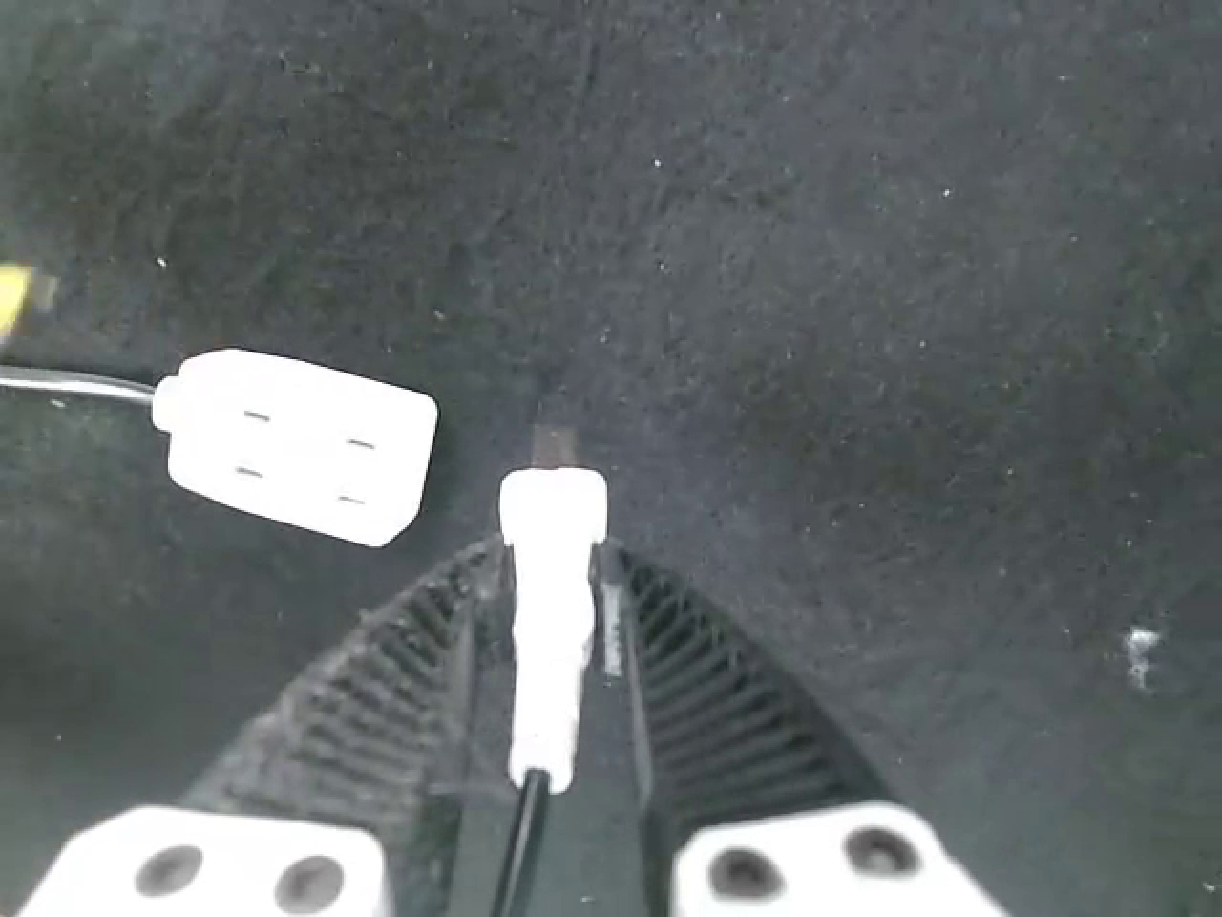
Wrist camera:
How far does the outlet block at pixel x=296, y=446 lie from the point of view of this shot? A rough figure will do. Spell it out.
seven inches

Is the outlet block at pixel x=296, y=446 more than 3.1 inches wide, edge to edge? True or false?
false

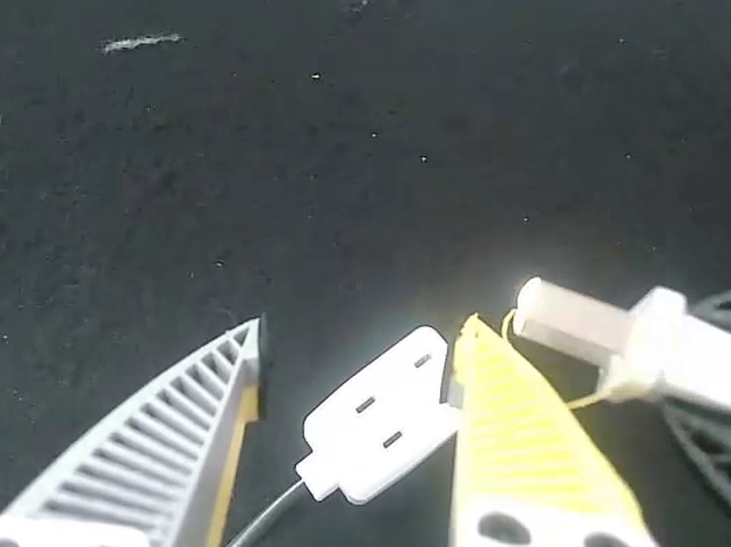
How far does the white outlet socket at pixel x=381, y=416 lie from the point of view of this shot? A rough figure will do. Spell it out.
seven inches

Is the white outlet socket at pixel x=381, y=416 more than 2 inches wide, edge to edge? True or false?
false

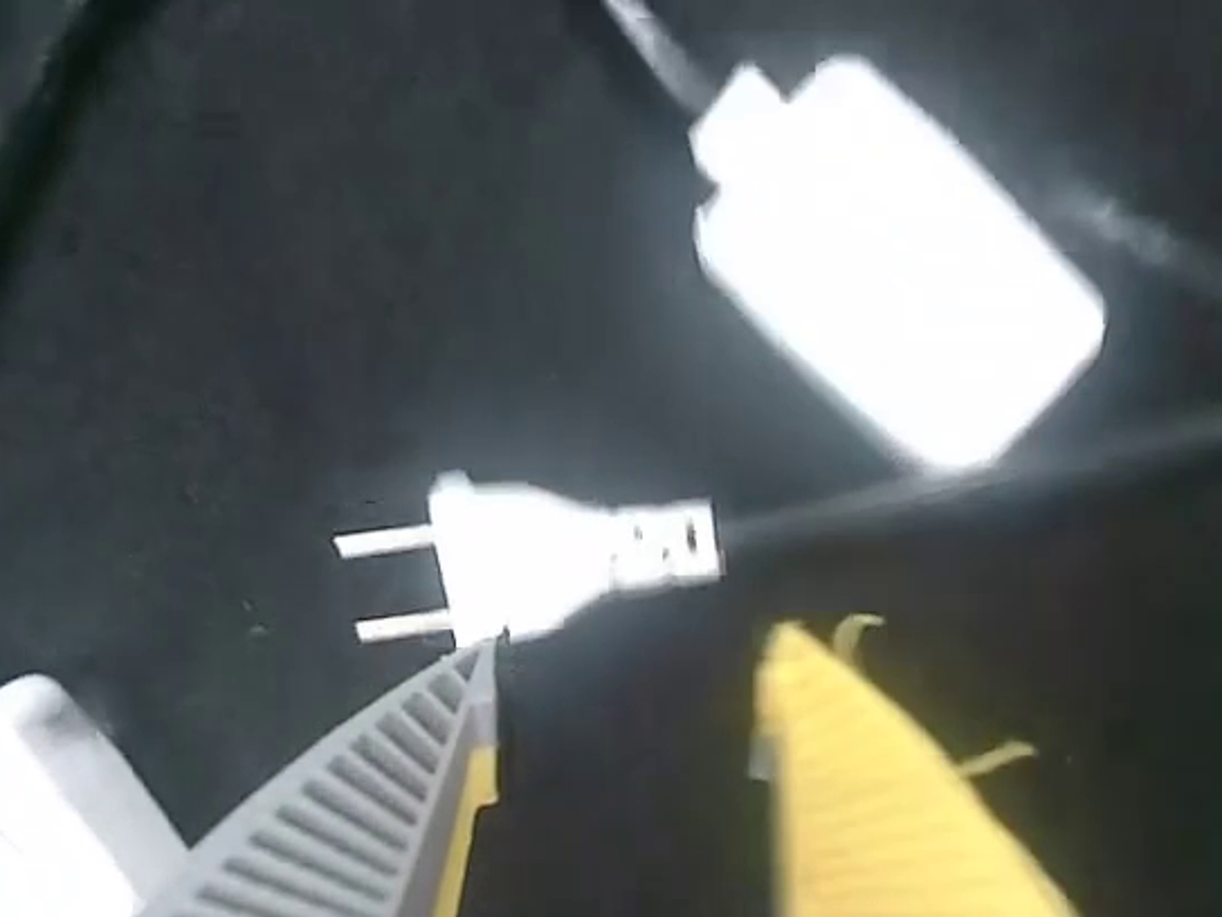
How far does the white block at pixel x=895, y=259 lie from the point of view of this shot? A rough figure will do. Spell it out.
five inches

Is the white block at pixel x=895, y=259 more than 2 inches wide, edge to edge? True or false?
false

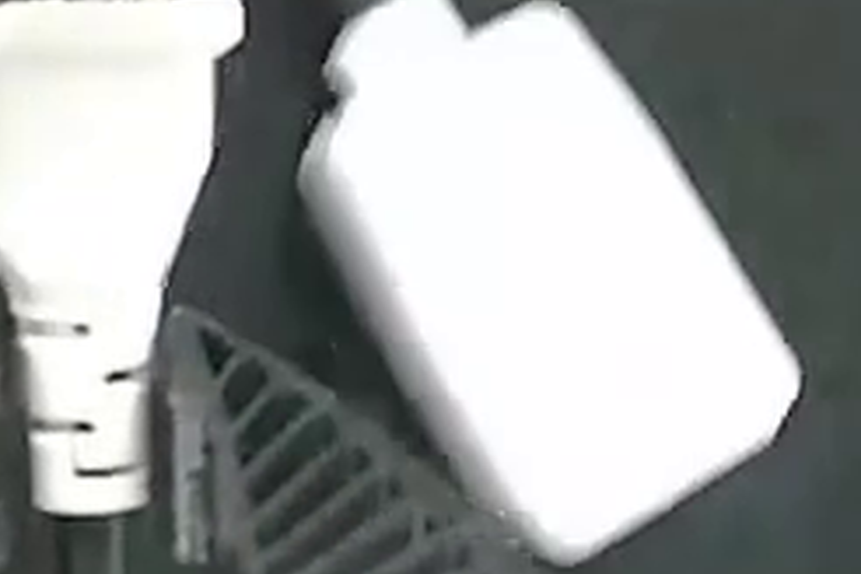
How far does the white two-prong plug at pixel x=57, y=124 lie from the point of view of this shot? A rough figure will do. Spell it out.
four inches

